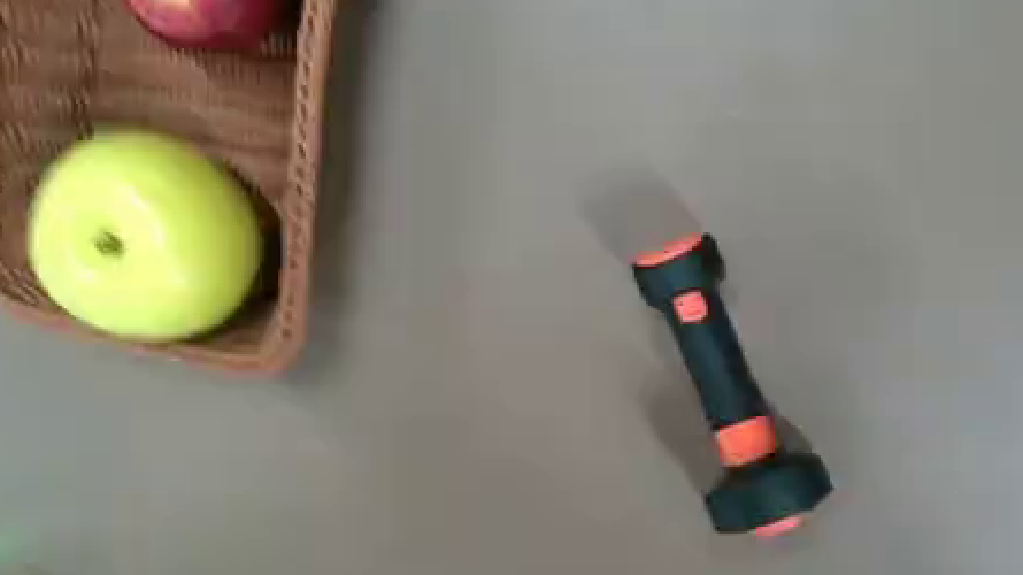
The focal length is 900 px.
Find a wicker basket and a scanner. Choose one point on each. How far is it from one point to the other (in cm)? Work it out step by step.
Wicker basket: pixel (300, 127), depth ≈ 46.9 cm
Scanner: pixel (720, 392), depth ≈ 48.9 cm
Offset across the image ≈ 26.4 cm
Depth offset = 48.9 - 46.9 = 2.0 cm
Total distance = sqrt(offset across the image^2 + depth offset^2) = sqrt(26.4^2 + 2.0^2) = 26.5 cm
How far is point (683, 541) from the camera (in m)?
0.585
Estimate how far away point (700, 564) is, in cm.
58.8
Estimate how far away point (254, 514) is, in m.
0.599
